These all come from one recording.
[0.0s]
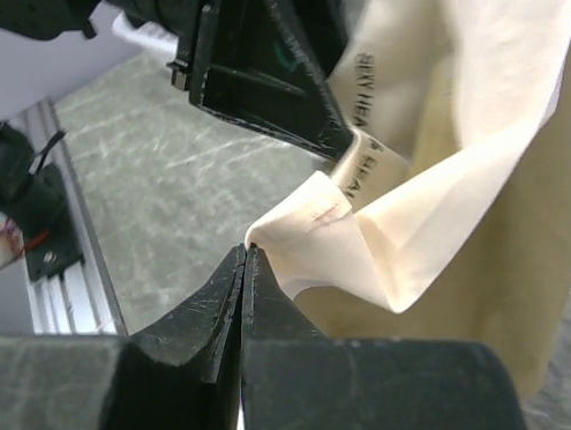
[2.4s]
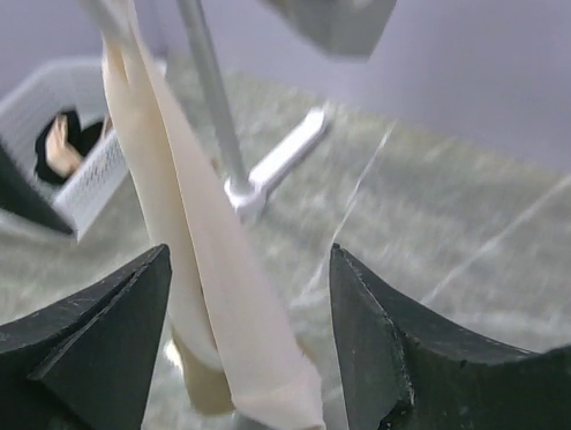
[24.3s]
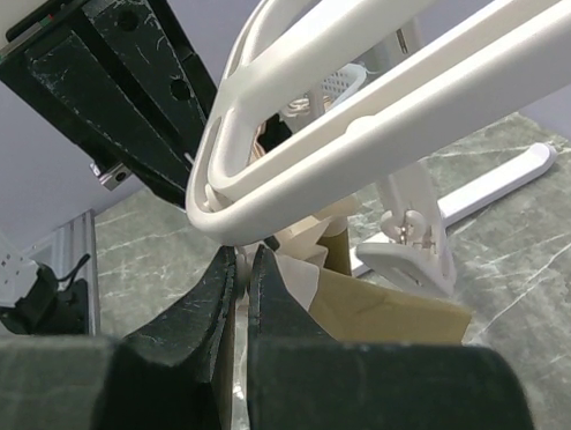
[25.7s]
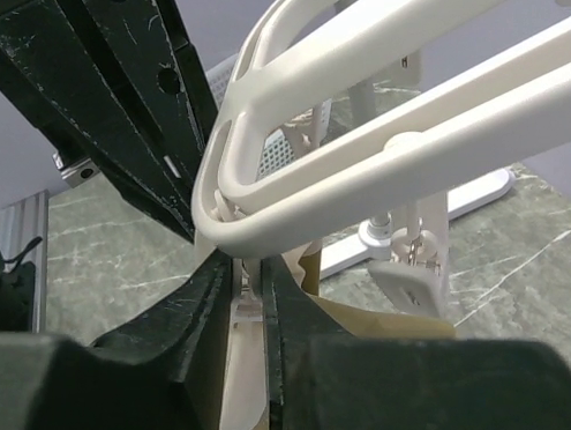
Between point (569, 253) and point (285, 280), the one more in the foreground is point (285, 280).
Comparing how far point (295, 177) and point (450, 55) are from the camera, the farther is point (450, 55).
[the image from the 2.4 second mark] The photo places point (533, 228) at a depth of 534 mm.
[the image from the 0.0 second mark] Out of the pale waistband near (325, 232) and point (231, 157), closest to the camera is the pale waistband near (325, 232).
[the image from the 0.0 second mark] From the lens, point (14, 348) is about 33 mm away.
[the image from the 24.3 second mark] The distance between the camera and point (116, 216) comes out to 882 mm.
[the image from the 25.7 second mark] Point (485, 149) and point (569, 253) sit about 519 mm from each other.
